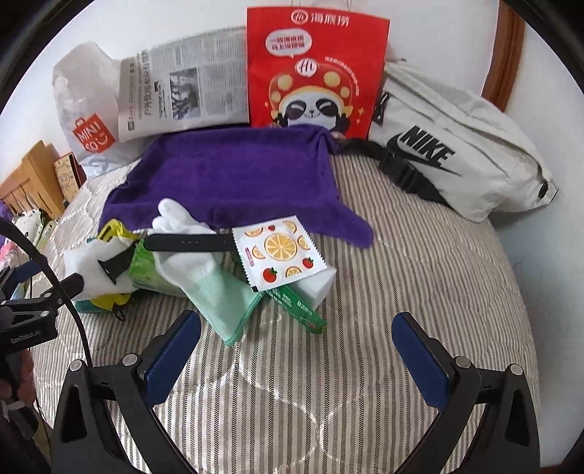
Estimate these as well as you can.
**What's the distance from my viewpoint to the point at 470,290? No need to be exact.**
Around 23 centimetres

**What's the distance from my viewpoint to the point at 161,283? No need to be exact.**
Around 19 centimetres

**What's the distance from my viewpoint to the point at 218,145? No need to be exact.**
Around 37 centimetres

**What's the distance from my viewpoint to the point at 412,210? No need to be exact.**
Around 31 centimetres

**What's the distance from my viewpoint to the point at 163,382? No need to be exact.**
Around 6 centimetres

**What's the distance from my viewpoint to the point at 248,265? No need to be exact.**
Around 17 centimetres

